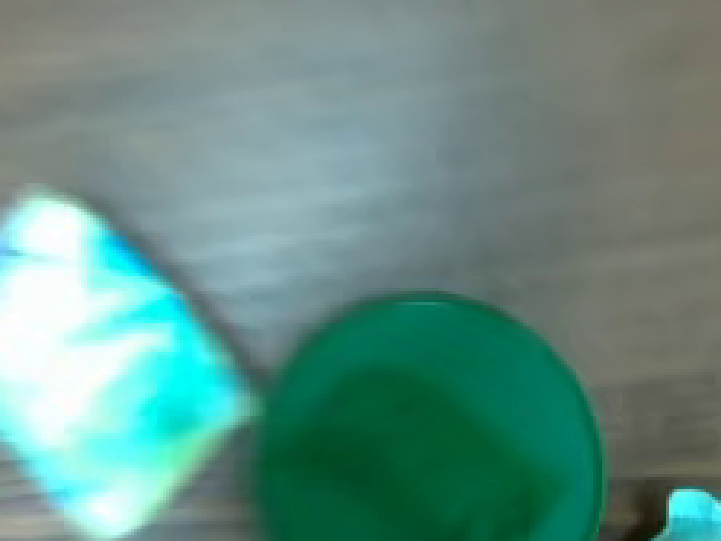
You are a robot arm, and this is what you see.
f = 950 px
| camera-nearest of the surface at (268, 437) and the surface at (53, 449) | The surface at (268, 437) |
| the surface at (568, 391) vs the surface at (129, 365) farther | The surface at (129, 365) |
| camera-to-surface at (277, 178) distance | 25.4 centimetres |
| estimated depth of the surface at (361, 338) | 17.1 centimetres |
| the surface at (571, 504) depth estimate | 17.3 centimetres |
